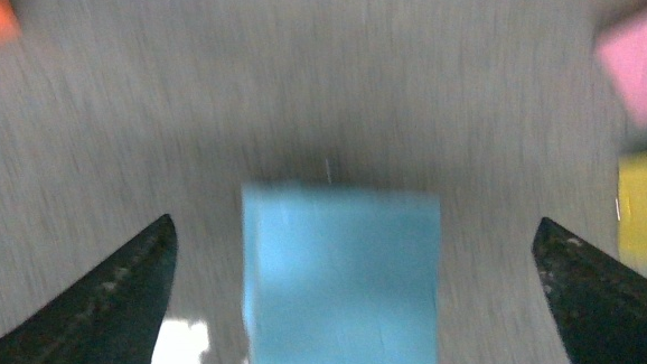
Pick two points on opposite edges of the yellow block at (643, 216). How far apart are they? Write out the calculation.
Real span ≈ 7.4 cm
Opposite edges: (643, 154), (643, 263)
Span in the image = 263 − 154 = 109 px
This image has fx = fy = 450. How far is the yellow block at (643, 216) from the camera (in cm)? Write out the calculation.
Distance from the camera = focal length × real span / span in the image = 450 × 7.4 / 109 = 30.6 cm
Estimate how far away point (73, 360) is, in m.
0.062
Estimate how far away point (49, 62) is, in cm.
26.0
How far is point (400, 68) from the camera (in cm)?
29.3
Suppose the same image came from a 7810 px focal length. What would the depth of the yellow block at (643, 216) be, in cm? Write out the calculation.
Distance from the camera = focal length × real span / span in the image = 7810 × 7.4 / 109 = 530.2 cm
